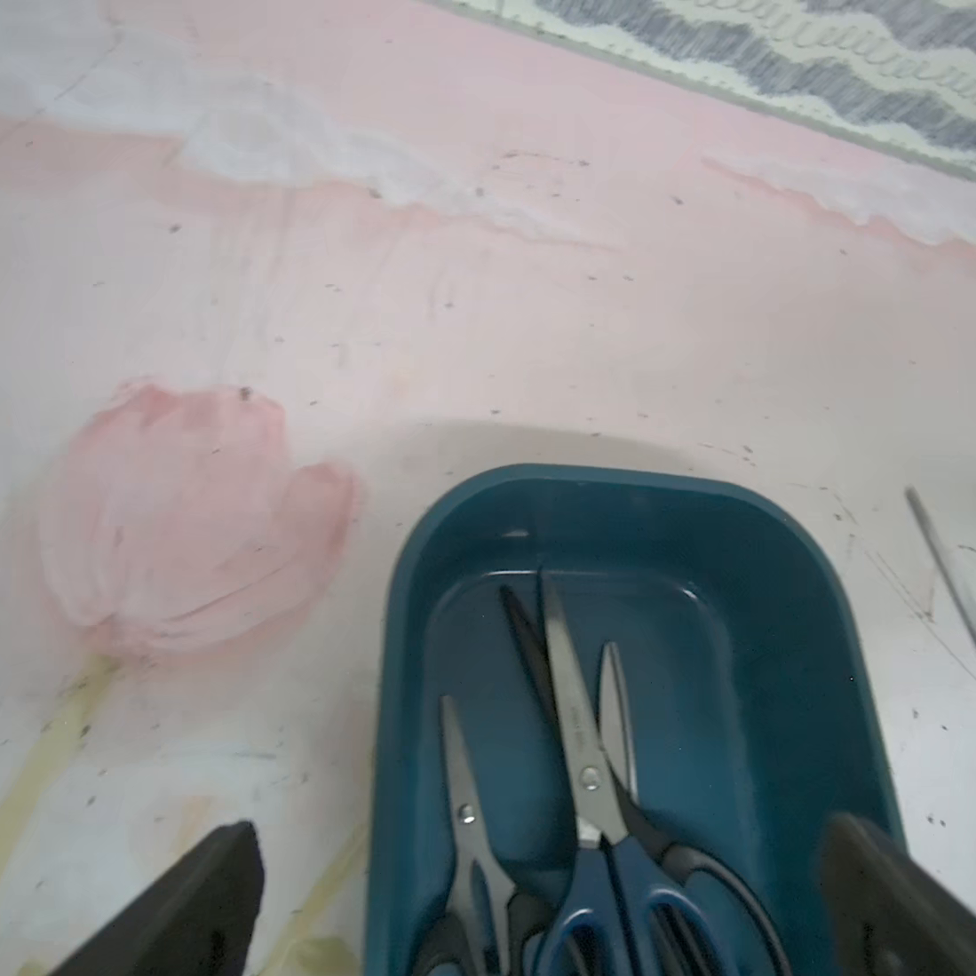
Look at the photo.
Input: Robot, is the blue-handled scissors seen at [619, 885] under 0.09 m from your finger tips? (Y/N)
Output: N.
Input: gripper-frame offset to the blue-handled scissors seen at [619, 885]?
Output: 0.026 m right, 0.108 m down, 0.067 m forward.
